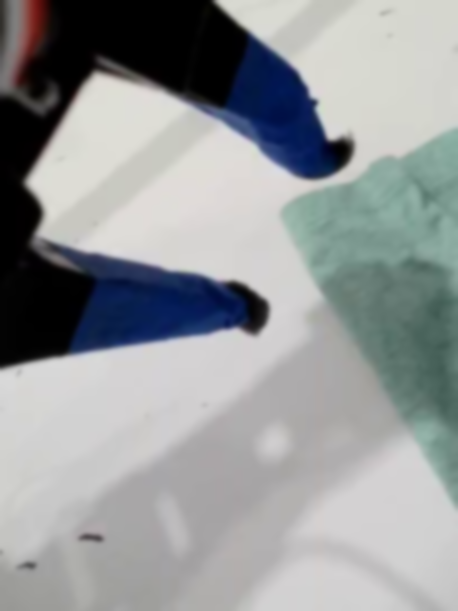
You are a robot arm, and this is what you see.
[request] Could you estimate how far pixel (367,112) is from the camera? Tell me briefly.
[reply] From where the picture was taken, pixel (367,112) is about 10 inches away.
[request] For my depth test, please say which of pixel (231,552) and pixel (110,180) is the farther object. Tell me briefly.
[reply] Between pixel (231,552) and pixel (110,180), the more distant from the lens is pixel (110,180).
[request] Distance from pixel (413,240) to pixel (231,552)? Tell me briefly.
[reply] Pixel (231,552) and pixel (413,240) sit about 5 inches from each other.
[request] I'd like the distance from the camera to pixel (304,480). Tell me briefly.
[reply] From where the picture was taken, pixel (304,480) is about 7 inches away.
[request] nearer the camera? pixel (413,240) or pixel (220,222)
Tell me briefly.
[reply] Of pixel (220,222) and pixel (413,240), the one nearer the lens is pixel (413,240).
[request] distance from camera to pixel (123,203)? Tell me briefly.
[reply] From where the picture was taken, pixel (123,203) is about 12 inches away.
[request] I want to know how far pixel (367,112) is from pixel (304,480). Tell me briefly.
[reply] From pixel (367,112) to pixel (304,480) it is 7 inches.
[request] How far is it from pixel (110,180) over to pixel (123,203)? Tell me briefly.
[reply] The actual distance between pixel (110,180) and pixel (123,203) is close to 1 inch.
